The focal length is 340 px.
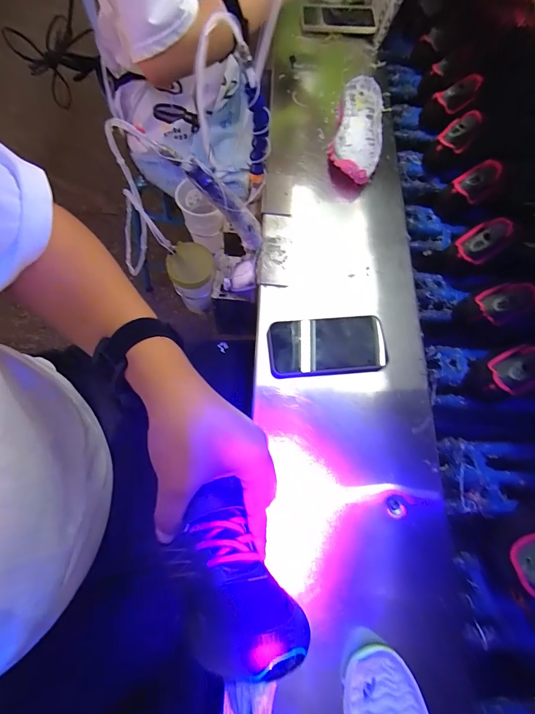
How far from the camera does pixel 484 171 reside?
22.12 inches

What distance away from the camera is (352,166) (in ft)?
1.82

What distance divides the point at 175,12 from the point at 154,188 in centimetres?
49.4

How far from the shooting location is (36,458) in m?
0.29

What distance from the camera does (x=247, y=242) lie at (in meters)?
0.52

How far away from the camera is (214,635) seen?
8.35 inches

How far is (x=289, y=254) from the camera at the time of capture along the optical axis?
1.754 ft

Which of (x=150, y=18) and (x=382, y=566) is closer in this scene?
(x=150, y=18)

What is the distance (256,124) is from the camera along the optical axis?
0.49 metres

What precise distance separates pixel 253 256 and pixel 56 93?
23.21 inches

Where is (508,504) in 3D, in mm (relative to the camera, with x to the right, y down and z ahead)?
(333, 200, 485)

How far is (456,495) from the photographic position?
0.49m

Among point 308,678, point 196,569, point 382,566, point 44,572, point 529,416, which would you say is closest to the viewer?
point 196,569

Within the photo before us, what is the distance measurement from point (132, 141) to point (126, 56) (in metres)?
0.15

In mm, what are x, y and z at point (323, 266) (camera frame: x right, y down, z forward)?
(89, -144, 530)

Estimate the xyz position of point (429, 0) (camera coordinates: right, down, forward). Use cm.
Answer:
(37.4, -82.6, 74.4)

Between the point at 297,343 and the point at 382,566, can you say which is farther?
the point at 382,566

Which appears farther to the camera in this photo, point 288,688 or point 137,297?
point 288,688

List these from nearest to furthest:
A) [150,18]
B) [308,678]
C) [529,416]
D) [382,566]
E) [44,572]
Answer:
[44,572] < [150,18] < [529,416] < [382,566] < [308,678]

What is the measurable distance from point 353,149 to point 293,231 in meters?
0.22

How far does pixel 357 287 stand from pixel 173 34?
0.43 meters

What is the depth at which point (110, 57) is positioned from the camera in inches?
24.50

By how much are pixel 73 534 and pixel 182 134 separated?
2.414 ft
